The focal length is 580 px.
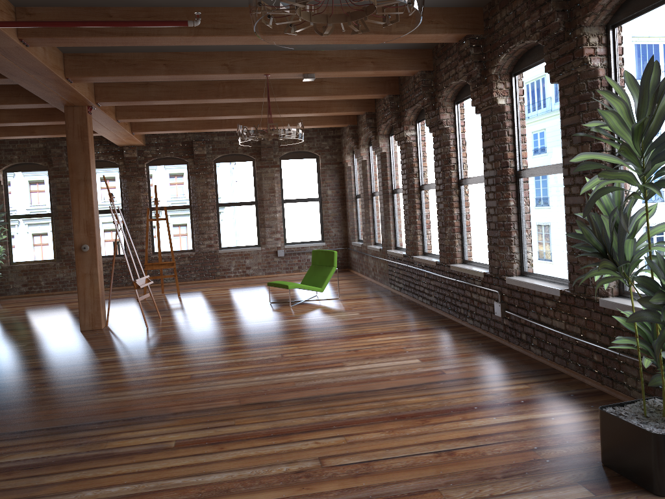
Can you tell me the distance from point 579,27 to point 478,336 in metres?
3.33

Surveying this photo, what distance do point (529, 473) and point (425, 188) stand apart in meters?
5.62

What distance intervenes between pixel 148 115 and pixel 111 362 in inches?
185

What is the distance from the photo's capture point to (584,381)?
4.49m

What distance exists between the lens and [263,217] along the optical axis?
13.1 m

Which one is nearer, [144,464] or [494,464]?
[494,464]

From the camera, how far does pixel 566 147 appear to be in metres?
4.58

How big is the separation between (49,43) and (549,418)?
16.9ft

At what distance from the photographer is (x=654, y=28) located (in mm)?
3825

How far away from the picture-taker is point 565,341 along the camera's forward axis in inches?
187

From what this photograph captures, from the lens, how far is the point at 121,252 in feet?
41.8

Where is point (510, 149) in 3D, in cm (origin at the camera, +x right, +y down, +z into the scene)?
(176, -72, 569)

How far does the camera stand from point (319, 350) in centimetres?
602

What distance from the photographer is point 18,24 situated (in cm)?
440

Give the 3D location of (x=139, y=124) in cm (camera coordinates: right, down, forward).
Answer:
(-363, -185, 1081)

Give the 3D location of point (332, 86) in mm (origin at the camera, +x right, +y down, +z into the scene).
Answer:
(-5, -2013, 8467)

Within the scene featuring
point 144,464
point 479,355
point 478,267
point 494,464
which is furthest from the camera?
point 478,267

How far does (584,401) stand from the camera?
4.09 metres

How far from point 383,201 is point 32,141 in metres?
7.67

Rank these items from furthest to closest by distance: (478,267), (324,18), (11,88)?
(11,88) > (478,267) > (324,18)

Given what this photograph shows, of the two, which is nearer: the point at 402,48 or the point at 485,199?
the point at 485,199

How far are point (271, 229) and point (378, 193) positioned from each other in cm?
321

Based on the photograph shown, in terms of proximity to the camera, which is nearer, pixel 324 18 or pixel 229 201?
pixel 324 18
